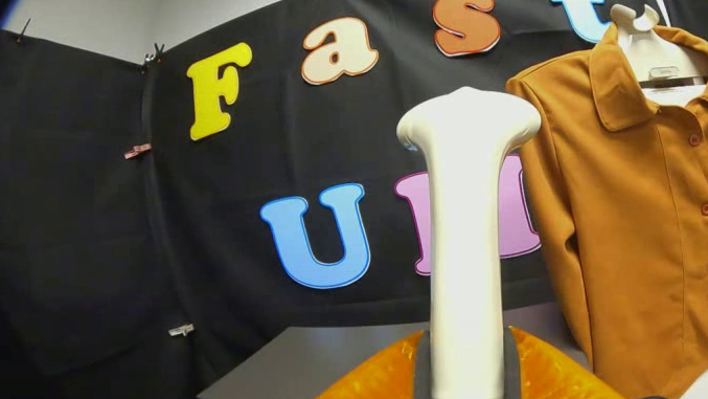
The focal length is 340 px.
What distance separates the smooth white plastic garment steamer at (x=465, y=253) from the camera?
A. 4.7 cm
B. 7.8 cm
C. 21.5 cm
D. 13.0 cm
D
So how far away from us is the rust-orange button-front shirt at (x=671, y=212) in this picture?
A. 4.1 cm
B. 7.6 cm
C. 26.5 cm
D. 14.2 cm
C
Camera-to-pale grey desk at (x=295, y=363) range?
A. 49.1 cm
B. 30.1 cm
A
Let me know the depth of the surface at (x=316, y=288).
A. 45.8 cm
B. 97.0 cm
B
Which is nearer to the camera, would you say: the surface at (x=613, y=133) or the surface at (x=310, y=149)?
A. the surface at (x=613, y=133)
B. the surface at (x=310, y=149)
A
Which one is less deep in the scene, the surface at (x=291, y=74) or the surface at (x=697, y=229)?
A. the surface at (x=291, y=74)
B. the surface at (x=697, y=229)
B
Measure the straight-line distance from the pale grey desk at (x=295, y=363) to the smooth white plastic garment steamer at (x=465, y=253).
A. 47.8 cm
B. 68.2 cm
A
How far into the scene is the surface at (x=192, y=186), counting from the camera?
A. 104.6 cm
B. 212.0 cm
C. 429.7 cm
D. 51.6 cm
A
